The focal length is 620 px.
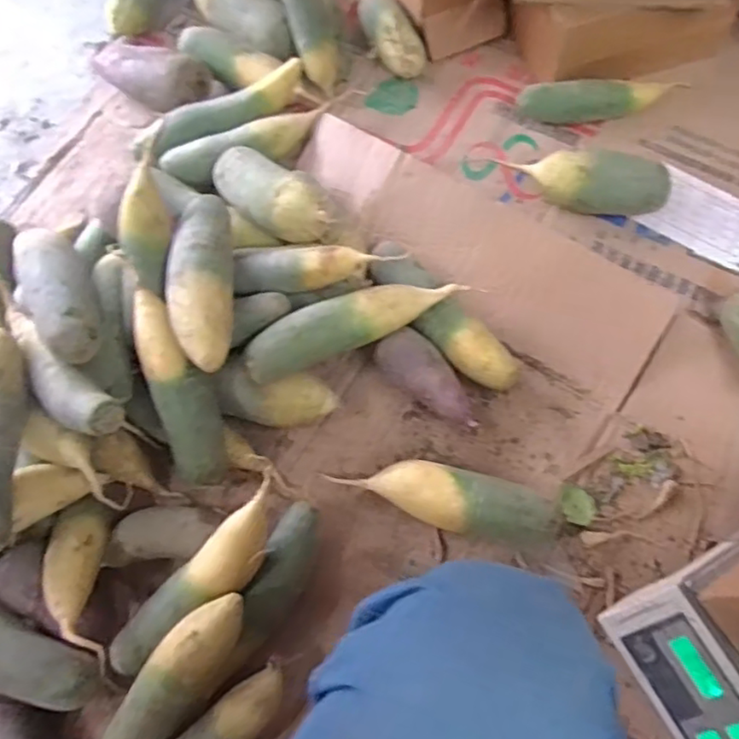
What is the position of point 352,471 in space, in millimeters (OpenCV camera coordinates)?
(-16, 117, 720)

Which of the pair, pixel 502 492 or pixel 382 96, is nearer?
pixel 502 492

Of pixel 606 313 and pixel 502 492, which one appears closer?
pixel 502 492

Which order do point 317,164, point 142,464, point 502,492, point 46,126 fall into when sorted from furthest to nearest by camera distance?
point 46,126 > point 317,164 > point 142,464 > point 502,492

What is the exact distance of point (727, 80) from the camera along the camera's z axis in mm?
835

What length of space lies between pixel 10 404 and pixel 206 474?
7.61 inches

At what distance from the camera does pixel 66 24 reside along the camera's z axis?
98.6cm

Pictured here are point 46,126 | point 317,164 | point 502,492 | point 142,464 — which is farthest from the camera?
point 46,126

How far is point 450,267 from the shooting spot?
76.5 cm

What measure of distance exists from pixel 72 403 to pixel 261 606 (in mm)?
268

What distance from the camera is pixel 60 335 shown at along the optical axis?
616 mm

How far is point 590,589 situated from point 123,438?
534mm

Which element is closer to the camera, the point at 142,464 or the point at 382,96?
the point at 142,464

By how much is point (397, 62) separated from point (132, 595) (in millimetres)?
739

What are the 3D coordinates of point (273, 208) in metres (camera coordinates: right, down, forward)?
(-0.102, -0.176, 0.691)

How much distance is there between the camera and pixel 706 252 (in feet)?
2.56

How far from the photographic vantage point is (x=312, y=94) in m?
0.86

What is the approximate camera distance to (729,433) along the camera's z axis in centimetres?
68.9

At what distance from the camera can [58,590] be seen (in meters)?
0.62

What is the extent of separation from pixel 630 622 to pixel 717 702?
0.323ft

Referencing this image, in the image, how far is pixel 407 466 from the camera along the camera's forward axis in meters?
0.67

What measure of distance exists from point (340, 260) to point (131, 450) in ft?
1.02

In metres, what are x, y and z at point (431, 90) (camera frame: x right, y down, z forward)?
(0.092, -0.401, 0.891)
